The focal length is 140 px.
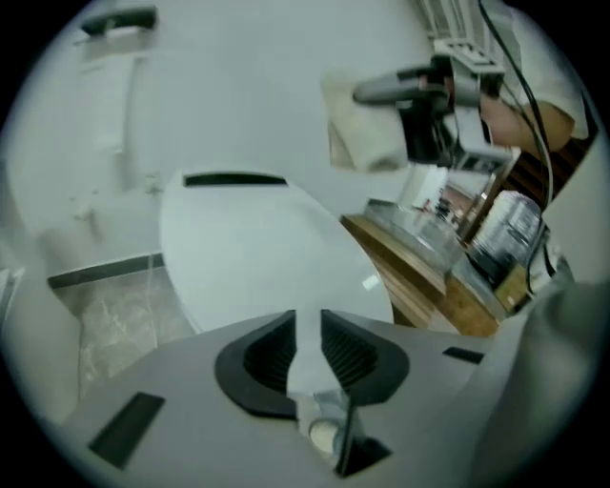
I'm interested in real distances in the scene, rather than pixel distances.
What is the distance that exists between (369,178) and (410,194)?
4.445ft

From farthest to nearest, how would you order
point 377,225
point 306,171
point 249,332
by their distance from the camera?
point 377,225 > point 306,171 > point 249,332

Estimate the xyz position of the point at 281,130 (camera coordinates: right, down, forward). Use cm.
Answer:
(-11.4, -52.7, 57.6)

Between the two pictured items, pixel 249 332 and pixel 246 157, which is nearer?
pixel 249 332

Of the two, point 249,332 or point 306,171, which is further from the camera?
point 306,171

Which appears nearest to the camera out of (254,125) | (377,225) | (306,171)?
(254,125)

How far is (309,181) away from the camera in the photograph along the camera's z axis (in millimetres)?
853

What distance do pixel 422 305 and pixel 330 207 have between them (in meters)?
0.935

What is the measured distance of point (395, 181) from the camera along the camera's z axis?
1441mm

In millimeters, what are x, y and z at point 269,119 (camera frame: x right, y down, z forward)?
(-162, -542, 516)

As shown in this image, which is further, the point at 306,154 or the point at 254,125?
the point at 306,154

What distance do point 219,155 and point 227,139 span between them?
7.5 cm

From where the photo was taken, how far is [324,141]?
2.412 feet

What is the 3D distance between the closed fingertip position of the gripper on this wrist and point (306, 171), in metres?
0.830

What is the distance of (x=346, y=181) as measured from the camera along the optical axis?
1038 millimetres

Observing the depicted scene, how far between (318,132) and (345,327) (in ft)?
2.915

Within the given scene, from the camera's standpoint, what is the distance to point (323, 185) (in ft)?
3.076

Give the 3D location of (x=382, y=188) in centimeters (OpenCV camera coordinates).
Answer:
(82.0, -56.9, 138.0)

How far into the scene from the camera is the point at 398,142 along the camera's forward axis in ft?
0.389

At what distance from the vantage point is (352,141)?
0.134m

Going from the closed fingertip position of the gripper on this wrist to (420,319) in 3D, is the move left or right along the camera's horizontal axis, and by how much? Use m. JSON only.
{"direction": "right", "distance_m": 0.615}

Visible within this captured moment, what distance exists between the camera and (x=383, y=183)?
133.4 centimetres

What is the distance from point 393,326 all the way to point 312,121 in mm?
872

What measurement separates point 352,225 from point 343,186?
348 millimetres

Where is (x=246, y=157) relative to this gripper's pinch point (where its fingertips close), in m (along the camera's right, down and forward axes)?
(-0.276, -0.432, 0.460)

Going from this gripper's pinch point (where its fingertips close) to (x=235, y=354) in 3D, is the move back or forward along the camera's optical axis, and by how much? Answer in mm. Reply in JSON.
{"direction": "back", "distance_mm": 59}

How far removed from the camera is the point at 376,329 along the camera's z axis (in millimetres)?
78
